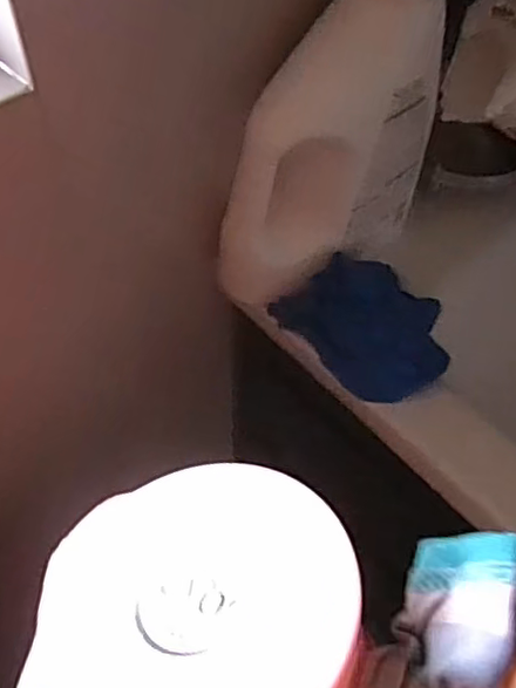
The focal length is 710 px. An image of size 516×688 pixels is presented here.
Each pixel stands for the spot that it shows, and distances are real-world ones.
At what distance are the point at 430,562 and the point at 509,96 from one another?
14.66 inches

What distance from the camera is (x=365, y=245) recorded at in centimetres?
62.1

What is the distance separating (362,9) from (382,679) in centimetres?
39.8

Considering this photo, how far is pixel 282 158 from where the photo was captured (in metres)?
0.50

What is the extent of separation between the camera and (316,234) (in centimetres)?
55.8

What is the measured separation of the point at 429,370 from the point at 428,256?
234 millimetres

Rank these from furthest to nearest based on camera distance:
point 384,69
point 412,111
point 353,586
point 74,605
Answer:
1. point 412,111
2. point 384,69
3. point 74,605
4. point 353,586

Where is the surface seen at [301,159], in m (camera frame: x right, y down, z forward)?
(0.031, -0.131, 0.497)

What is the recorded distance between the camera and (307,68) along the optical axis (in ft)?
1.55

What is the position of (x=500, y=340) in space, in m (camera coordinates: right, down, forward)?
(0.263, -0.004, 0.771)

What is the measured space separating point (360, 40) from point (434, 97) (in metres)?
0.10

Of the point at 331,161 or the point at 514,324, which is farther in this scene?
the point at 514,324

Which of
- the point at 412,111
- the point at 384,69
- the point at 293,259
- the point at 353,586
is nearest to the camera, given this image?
the point at 353,586

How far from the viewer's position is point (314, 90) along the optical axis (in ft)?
1.55

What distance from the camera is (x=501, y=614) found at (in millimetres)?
221

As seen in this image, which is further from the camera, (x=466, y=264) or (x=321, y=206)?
(x=466, y=264)

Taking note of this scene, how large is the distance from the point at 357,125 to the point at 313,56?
0.180 ft

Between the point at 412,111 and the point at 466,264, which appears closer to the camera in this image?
the point at 412,111

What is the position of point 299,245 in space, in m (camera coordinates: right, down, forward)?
(0.033, -0.079, 0.565)

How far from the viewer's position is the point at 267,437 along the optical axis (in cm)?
81.2

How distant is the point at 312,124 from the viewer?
0.48 metres

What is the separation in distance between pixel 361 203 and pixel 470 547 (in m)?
0.37

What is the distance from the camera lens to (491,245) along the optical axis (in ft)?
2.48
